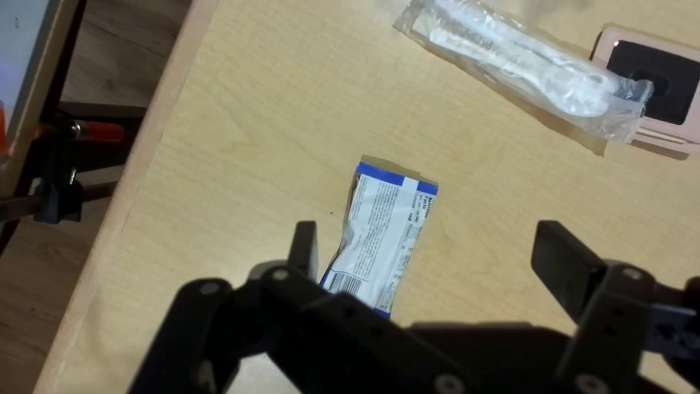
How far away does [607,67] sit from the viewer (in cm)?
32.5

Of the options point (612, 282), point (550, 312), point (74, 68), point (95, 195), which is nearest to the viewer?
point (612, 282)

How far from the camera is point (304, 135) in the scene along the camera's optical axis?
13.62 inches

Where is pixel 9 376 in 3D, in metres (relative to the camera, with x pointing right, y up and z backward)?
(-1.069, -0.557, -1.251)

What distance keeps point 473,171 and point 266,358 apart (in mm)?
257

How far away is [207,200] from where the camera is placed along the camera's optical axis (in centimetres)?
35.5

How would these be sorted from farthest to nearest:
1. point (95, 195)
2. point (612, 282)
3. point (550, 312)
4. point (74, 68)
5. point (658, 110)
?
point (74, 68), point (95, 195), point (550, 312), point (658, 110), point (612, 282)

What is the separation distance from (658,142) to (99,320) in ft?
1.697

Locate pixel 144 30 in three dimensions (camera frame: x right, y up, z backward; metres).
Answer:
(-0.563, 0.454, -1.088)

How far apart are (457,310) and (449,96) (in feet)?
0.628

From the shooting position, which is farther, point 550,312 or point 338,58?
point 550,312

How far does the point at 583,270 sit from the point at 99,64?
1.301 meters

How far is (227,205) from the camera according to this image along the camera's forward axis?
14.01 inches

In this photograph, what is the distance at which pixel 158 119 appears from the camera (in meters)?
0.344

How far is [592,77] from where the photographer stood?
312mm

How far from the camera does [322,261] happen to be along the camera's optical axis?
0.362 m

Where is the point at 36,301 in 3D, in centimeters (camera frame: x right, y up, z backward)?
(-95.3, -31.3, -121.1)

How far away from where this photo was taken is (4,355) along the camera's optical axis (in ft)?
4.067

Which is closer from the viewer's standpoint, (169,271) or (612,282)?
(612,282)

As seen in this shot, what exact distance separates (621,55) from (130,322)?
48.5 centimetres

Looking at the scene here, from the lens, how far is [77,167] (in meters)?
0.430

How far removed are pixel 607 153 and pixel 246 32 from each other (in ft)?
1.064
